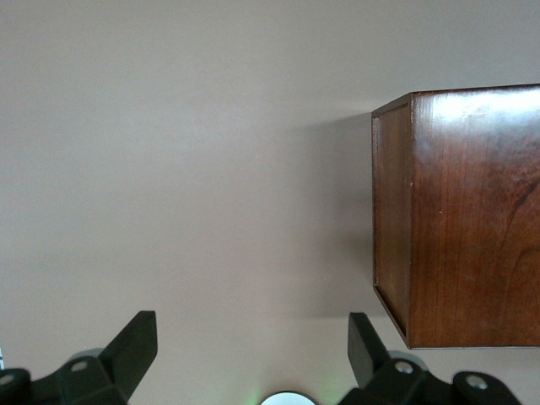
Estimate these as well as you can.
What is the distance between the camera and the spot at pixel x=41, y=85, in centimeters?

Somewhere near 64 centimeters.

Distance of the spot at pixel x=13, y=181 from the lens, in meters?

Its depth is about 0.67 meters.

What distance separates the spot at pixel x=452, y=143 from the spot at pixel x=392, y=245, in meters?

The distance is about 0.18 meters.

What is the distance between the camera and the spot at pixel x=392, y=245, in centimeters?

Maybe 51 centimeters.

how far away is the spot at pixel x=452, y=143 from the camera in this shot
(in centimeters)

The spot at pixel x=452, y=143 sits about 40 centimeters away.

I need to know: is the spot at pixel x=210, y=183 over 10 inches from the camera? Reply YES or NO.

YES

